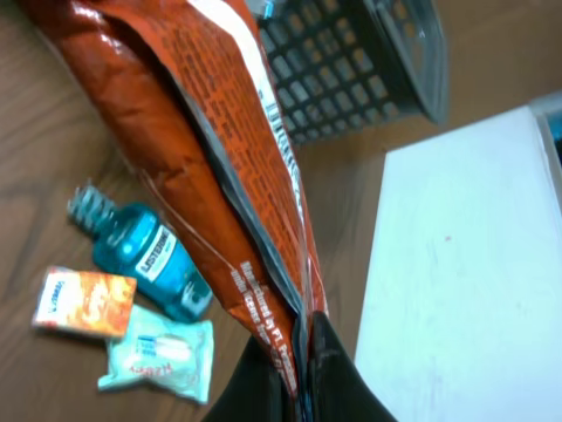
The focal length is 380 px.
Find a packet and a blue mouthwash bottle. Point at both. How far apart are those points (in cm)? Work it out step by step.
Packet: pixel (162, 355), depth: about 36.5 cm
Blue mouthwash bottle: pixel (138, 250), depth: about 36.9 cm
Difference in the image plane: about 10.4 cm
Depth difference = 36.9 - 36.5 = 0.4 cm
Straight-line distance = sqrt(difference in the image plane^2 + depth difference^2) = sqrt(10.4^2 + 0.4^2) = 10.4 cm
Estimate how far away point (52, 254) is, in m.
0.344
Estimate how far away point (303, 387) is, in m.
0.074
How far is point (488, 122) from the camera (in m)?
0.933
